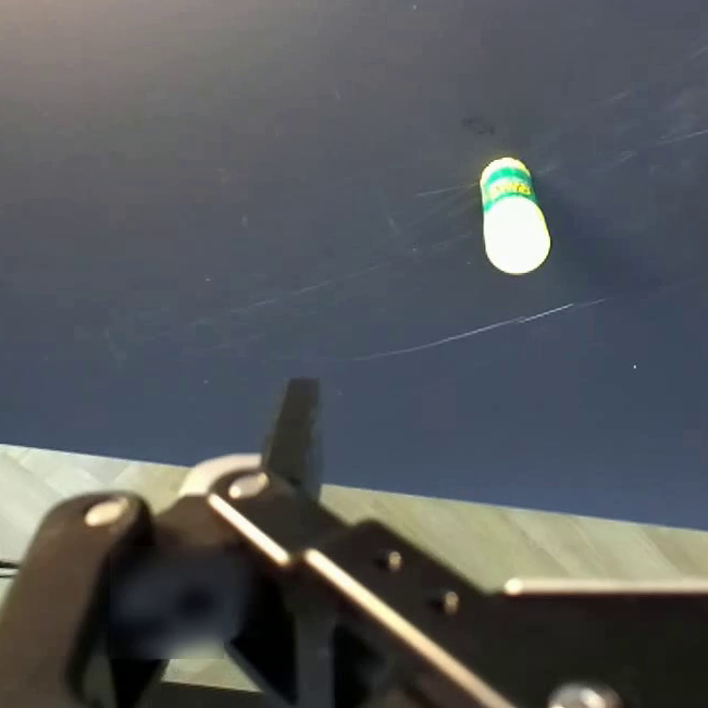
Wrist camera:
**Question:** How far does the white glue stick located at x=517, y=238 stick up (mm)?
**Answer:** 117

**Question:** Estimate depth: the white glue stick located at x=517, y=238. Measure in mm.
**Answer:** 383

